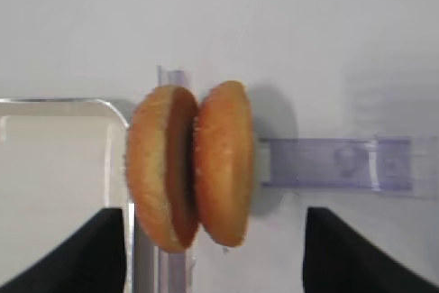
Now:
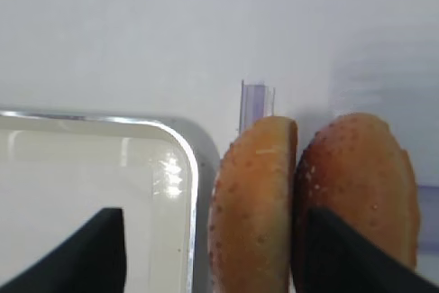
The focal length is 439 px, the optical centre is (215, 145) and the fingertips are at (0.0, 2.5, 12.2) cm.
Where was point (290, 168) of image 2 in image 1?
[170, 113]
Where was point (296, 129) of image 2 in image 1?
[191, 96]
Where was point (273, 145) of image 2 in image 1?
[161, 99]
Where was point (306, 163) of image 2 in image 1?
[195, 117]
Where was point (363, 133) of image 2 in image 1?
[223, 92]
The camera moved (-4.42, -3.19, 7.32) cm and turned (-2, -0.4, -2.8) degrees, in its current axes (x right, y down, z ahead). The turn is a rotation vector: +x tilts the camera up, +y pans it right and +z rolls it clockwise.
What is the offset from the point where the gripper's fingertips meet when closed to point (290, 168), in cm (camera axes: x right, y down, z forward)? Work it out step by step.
Match in image 1: (170, 113)
Lens distortion: small
With the camera's turn undone = (170, 113) rotated by (2, 0.4, 2.8) degrees = (175, 95)
Shift in x = 175 − 290 = -115 px
Pixels from centre = 175 − 215 = -40 px
Depth = (focal length × move right − pixels from centre × move ahead) ÷ shift = (439 × (-4.42) − (-40) × 7.32) ÷ (-115) = (-1940.38 − (-292.8)) ÷ (-115) = -1647.58 ÷ (-115) = 14.3 cm
Right of the camera = (x − centre x) × depth ÷ focal length = (290 − 215) × 14.3 ÷ 439 = 2.4 cm
Down from the camera = (y − centre y) × depth ÷ focal length = (168 − 145) × 14.3 ÷ 439 = 0.7 cm
Offset = (right, down, depth) − fingertips = (2.4, 0.7, 14.3) − (0.0, 2.5, 12.2) = (2.4, -1.8, 2.1) cm
If I closed now, would that point be between the fingertips? no
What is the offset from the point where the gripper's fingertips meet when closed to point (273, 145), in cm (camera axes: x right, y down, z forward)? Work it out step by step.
Match in image 1: (161, 99)
Lens distortion: small
With the camera's turn undone = (161, 99) rotated by (2, 0.4, 2.8) degrees = (167, 81)
Shift in x = 167 − 273 = -106 px
Pixels from centre = 167 − 215 = -48 px
Depth = (focal length × move right − pixels from centre × move ahead) ÷ shift = (439 × (-4.42) − (-48) × 7.32) ÷ (-106) = (-1940.38 − (-351.36)) ÷ (-106) = -1589.02 ÷ (-106) = 15.0 cm
Right of the camera = (x − centre x) × depth ÷ focal length = (273 − 215) × 15.0 ÷ 439 = 2.0 cm
Down from the camera = (y − centre y) × depth ÷ focal length = (145 − 145) × 15.0 ÷ 439 = 0.0 cm
Offset = (right, down, depth) − fingertips = (2.0, 0.0, 15.0) − (0.0, 2.5, 12.2) = (2.0, -2.5, 2.8) cm
If I closed now, would that point be between the fingertips? no
